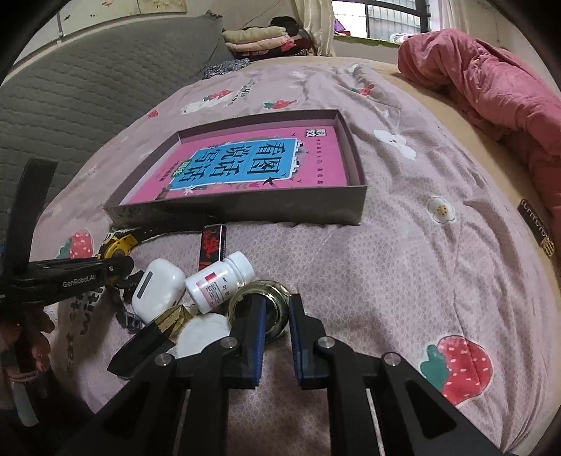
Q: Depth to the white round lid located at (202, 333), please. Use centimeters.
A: Roughly 13.1 cm
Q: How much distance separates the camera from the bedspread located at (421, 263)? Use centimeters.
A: Roughly 14.0 cm
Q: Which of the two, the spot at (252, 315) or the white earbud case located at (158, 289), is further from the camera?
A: The white earbud case located at (158, 289)
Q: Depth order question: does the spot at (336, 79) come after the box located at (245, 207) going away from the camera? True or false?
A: True
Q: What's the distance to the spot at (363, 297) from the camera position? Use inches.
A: Roughly 4.9 in
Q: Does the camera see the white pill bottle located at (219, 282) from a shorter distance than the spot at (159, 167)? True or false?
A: True
